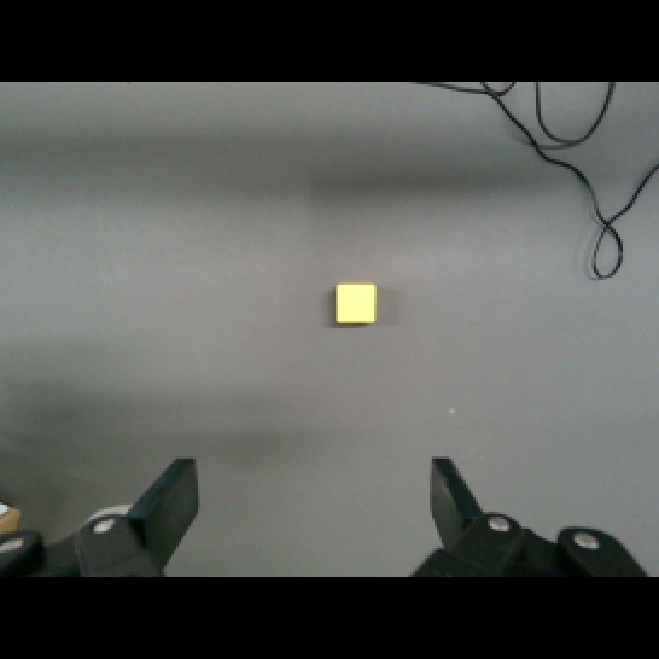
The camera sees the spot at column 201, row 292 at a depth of 0.578 meters.
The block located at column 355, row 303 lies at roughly 0.520 meters from the camera.
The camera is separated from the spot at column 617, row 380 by 0.563 meters.
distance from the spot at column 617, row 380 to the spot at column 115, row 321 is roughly 0.735 meters
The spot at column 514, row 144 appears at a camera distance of 0.534 meters.
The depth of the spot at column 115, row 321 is 0.590 meters.
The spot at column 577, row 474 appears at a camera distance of 0.582 meters.
